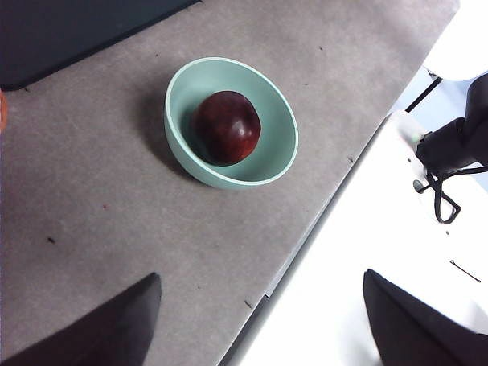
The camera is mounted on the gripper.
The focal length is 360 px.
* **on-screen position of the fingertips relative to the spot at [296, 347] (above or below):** Above
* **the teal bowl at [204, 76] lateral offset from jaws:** Left by 5cm
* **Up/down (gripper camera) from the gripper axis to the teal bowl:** Up
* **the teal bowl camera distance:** 33cm
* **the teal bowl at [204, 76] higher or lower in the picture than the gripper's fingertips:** Higher
